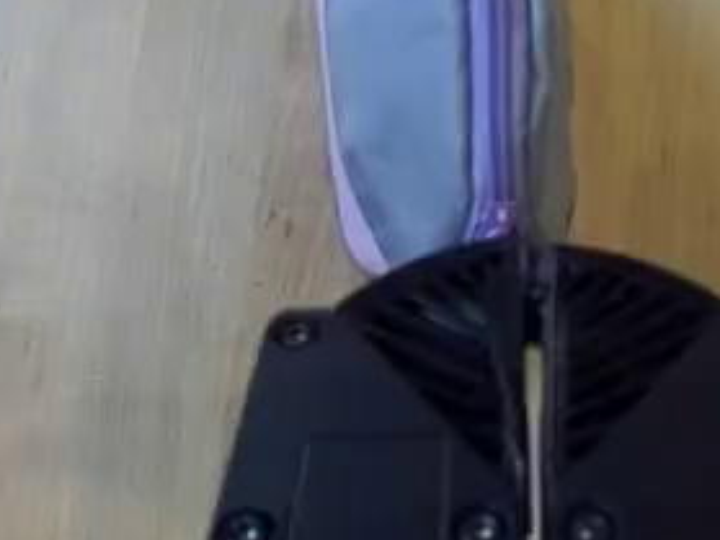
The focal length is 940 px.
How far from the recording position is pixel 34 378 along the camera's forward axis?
0.328 meters

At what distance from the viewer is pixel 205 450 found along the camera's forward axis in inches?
13.08

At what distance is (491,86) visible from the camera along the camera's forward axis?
9.49 inches

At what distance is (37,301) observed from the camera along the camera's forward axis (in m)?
0.329

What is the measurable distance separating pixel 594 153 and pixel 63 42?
190 mm

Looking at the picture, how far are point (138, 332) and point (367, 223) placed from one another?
8.5 cm

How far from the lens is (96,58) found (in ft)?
1.098

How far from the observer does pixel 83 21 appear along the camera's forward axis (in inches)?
13.18

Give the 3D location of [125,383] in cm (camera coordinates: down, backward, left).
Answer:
(3.7, -33.1, 7.5)

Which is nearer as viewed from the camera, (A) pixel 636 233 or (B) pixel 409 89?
(B) pixel 409 89

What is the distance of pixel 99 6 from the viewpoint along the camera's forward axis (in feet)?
1.101

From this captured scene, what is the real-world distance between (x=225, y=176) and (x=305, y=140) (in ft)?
0.098

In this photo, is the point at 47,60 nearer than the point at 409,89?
No

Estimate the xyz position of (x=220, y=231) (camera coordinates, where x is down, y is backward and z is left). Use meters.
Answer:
(-0.014, -0.336, 0.046)

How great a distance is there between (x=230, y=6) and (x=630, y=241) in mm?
169

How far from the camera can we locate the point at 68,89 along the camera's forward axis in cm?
33.3

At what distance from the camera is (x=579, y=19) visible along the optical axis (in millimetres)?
353

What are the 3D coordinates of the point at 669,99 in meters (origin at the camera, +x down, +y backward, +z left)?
(-0.067, -0.356, -0.121)

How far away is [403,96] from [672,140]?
0.141m

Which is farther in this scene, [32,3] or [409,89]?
[32,3]

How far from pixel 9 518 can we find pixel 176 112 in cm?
14.0
